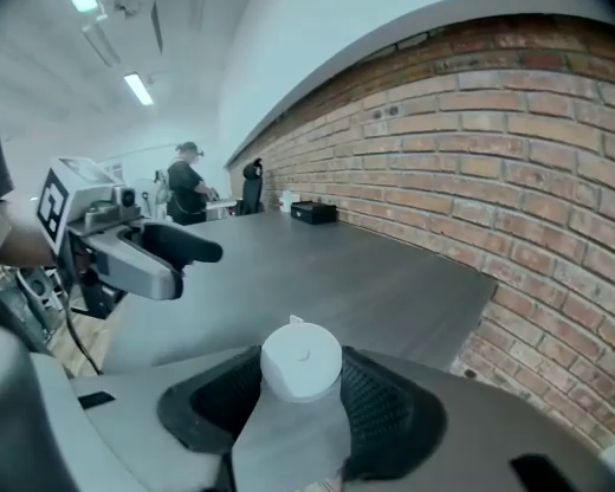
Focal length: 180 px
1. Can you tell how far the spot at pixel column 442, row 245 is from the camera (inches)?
18.6
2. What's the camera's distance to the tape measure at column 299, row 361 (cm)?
9.1
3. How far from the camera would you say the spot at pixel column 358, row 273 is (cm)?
40.5
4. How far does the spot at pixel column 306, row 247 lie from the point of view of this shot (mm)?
564
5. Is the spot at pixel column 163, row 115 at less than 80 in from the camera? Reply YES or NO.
NO
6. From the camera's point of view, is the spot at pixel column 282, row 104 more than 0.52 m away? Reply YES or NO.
YES
